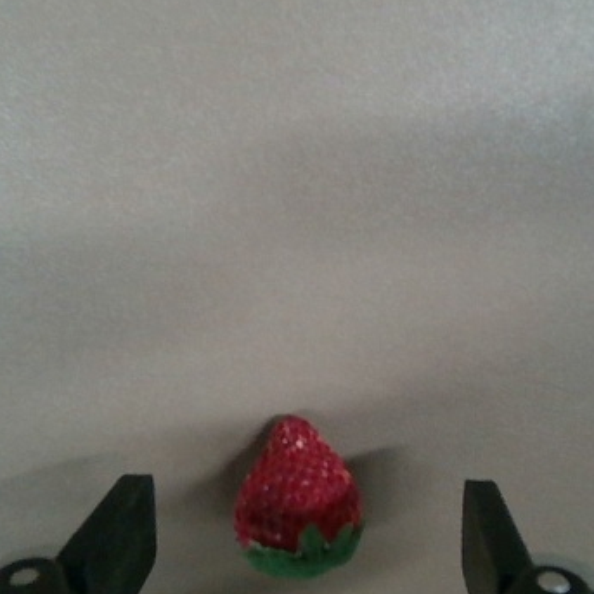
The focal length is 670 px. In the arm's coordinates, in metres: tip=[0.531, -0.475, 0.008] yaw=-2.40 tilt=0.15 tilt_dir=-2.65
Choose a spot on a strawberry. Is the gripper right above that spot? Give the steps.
Strawberry: pixel (295, 499)
Going straight down, the gripper lands at: (307, 529)
Gap right in the picture ≈ -0.003 m
Gap up in the picture ≈ 0.012 m
Picture right, in the arm's axes = (cos(yaw), sin(yaw)) = (cos(-2.40), sin(-2.40)) = (-0.737, -0.675)
Picture up, in the arm's axes = (-sin(yaw), cos(yaw)) = (0.675, -0.737)
Move = gap right * picture right + gap up * picture up = -0.003 * (-0.737, -0.675) + 0.012 * (0.675, -0.737) = (0.010, -0.007) m
Goal = tip + move = (0.531, -0.475) + (0.010, -0.007) = (0.541, -0.482) m
Length of the move = sqrt(0.010^2 + (-0.007)^2) = 0.012 m
Lined up (within 0.02 m)? 0.012 < 0.02, so yes
